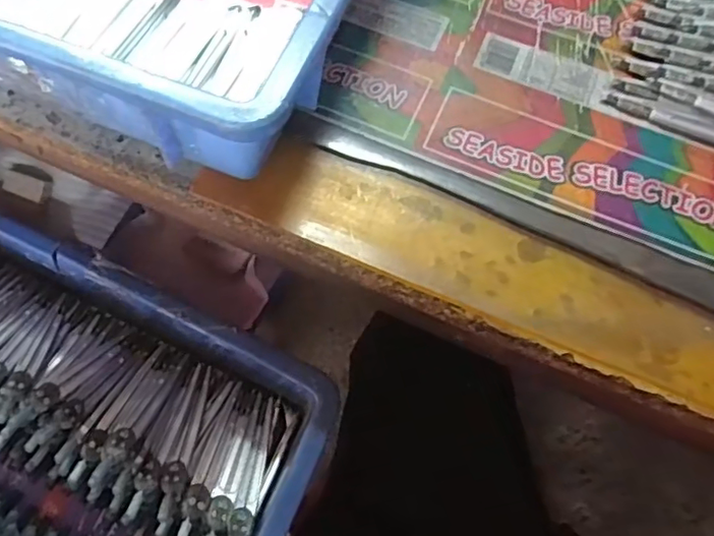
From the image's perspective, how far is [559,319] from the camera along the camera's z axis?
1.000ft

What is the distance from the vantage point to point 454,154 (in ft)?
1.082

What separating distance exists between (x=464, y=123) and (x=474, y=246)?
2.95 inches

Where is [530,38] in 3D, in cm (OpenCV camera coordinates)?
(10.3, -14.1, 37.1)

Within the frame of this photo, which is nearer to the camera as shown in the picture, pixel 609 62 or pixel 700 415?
pixel 700 415

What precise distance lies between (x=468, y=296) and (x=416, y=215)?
4.9 centimetres

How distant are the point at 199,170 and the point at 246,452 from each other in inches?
7.33

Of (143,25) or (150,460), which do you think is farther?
(150,460)

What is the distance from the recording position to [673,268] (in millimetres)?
317

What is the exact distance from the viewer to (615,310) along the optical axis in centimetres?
31.0

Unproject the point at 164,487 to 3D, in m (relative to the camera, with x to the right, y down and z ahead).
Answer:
(-0.114, 0.129, 0.344)

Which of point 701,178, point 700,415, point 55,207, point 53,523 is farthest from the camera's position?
point 55,207

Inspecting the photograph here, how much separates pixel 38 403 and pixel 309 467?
16.8cm

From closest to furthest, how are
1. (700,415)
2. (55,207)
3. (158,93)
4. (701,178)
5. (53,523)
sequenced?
(158,93) < (700,415) < (701,178) < (53,523) < (55,207)

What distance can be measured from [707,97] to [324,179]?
214mm

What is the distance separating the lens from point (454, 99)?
1.129 ft

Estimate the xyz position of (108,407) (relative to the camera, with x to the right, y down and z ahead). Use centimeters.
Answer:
(-16.2, 9.0, 36.9)

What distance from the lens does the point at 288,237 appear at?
306 millimetres

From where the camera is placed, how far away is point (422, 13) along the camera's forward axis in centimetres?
36.8

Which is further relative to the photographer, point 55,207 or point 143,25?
point 55,207

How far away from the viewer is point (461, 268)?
0.308 metres

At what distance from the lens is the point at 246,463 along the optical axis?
37.9 centimetres

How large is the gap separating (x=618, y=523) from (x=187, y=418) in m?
0.734
